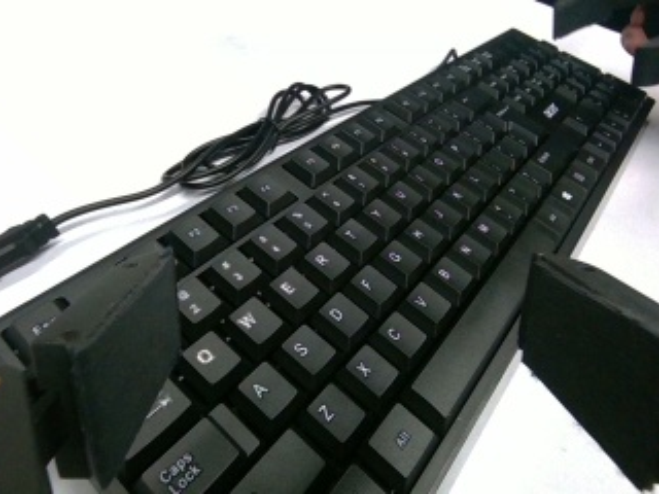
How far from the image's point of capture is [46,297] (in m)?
0.14

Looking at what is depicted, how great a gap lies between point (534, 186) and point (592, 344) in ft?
0.58

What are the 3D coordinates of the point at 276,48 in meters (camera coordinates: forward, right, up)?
(0.318, -0.038, 0.143)

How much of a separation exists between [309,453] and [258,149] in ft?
0.49

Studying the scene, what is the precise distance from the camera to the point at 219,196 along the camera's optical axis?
18.2 cm

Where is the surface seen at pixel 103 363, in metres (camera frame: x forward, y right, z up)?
(0.064, -0.033, -0.017)

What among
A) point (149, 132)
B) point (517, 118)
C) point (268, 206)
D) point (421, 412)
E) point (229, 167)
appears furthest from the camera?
point (517, 118)

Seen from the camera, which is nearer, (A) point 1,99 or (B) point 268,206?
(B) point 268,206

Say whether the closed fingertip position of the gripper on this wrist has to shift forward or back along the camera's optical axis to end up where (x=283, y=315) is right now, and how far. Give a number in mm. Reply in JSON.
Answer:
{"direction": "forward", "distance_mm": 41}

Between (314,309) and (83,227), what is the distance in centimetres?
10.4

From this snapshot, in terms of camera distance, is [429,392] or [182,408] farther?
[429,392]

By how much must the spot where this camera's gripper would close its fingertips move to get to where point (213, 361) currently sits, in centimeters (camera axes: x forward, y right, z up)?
(2.0, -4.0, -2.7)

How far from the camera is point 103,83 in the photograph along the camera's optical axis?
0.823ft

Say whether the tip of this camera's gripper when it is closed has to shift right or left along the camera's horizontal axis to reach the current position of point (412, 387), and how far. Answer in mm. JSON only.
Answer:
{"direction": "right", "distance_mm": 22}

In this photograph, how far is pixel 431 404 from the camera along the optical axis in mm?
143

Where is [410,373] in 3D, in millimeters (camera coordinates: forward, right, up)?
(153, 27, -43)

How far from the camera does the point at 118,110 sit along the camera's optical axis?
0.777 ft

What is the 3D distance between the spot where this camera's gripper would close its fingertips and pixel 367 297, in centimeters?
5.2

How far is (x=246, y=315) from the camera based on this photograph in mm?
147

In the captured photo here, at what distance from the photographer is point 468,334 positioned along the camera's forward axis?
165mm

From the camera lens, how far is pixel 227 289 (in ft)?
0.50

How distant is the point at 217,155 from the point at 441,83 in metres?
0.15

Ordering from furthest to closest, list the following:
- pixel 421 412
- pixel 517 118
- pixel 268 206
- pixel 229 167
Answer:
pixel 517 118 → pixel 229 167 → pixel 268 206 → pixel 421 412

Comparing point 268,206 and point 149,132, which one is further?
point 149,132

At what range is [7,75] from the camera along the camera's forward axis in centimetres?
23.8

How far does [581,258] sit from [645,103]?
0.653ft

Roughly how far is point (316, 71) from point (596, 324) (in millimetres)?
272
